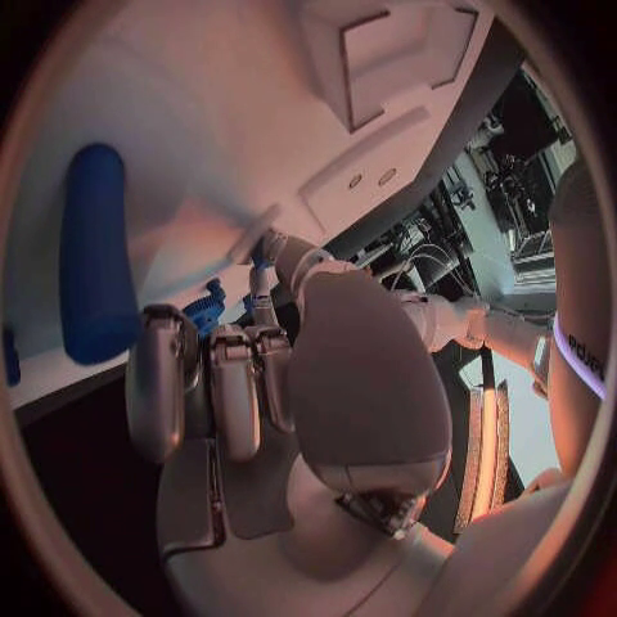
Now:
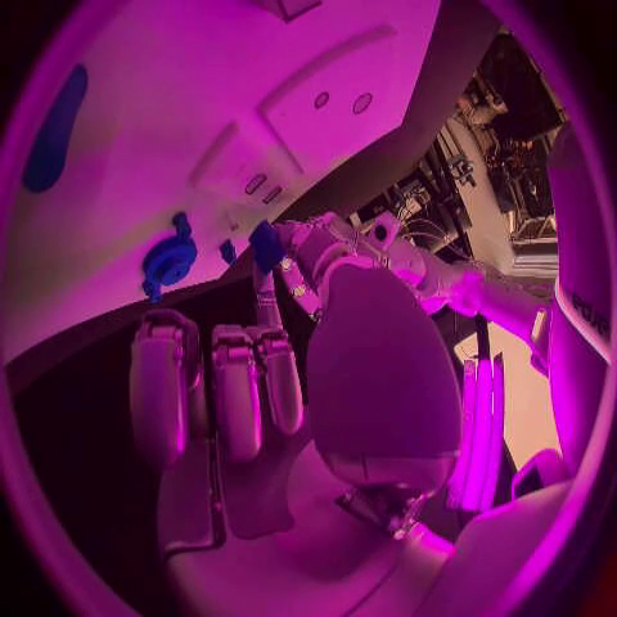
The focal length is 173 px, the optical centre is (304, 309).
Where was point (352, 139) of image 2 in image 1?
[372, 201]
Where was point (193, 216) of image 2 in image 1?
[225, 280]
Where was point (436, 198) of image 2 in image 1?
[439, 230]
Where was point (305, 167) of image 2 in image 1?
[328, 229]
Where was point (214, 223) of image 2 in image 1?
[242, 281]
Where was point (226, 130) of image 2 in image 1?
[269, 211]
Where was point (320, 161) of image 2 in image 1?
[342, 223]
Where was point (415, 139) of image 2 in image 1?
[423, 185]
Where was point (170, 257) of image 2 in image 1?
[201, 316]
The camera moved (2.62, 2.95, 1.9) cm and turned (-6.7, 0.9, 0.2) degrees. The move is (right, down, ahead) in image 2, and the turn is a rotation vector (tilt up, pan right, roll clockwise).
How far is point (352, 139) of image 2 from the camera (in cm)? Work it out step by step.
Same point in image 1: (372, 201)
Lens distortion: too large to triangulate
Depth by eye ≈ 16.5 cm
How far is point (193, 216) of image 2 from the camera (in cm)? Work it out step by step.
Same point in image 1: (225, 280)
Lens distortion: too large to triangulate
Depth by eye ≈ 13.9 cm
